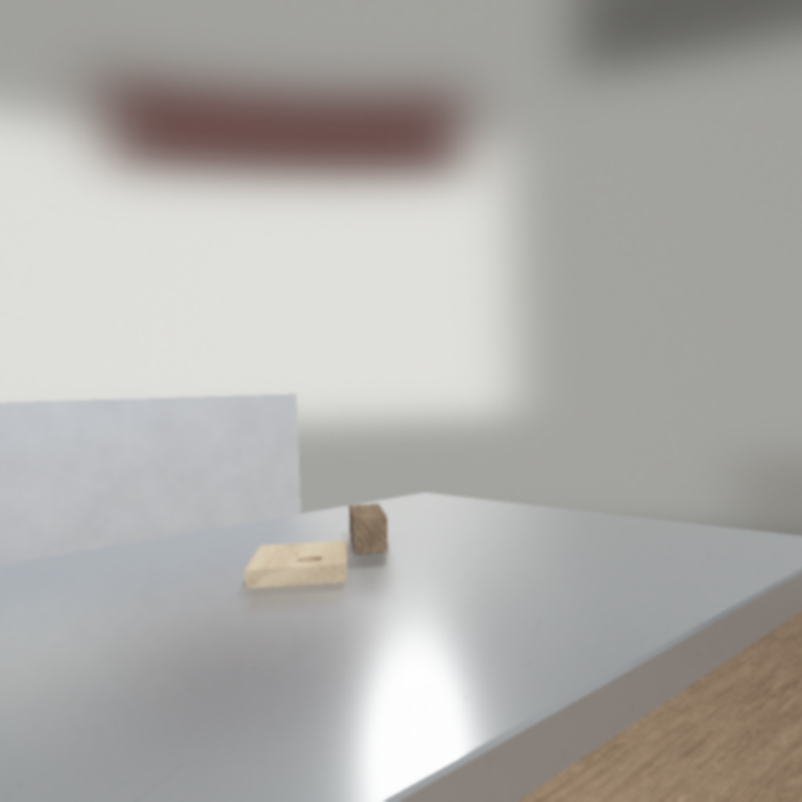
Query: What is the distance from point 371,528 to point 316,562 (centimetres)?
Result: ~8.7 centimeters
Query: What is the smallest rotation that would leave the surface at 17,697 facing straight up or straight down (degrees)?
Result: ~0 degrees
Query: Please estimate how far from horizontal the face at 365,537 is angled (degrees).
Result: ~90 degrees
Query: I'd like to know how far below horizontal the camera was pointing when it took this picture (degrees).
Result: ~1 degree
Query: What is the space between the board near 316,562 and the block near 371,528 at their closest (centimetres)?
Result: ~0.8 centimeters
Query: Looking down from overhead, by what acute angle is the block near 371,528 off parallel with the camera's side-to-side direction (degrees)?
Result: ~82 degrees
